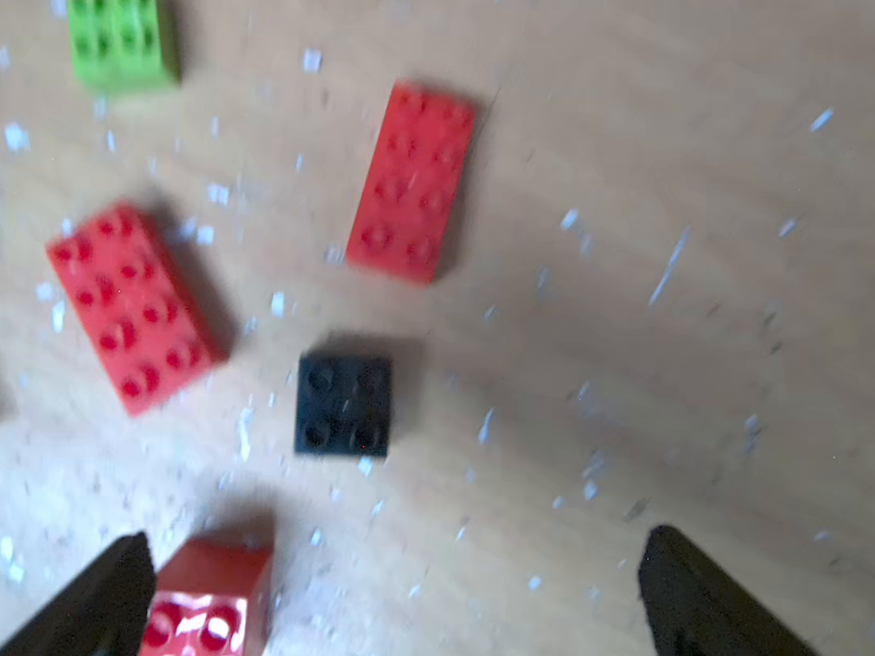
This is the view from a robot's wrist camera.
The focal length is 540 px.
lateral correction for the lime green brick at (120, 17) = Left.
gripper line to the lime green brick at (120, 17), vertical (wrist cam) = Up 7 cm.
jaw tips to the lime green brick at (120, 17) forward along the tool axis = 14 cm.
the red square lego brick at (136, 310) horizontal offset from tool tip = Left 8 cm.
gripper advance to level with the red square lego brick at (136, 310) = 9 cm.
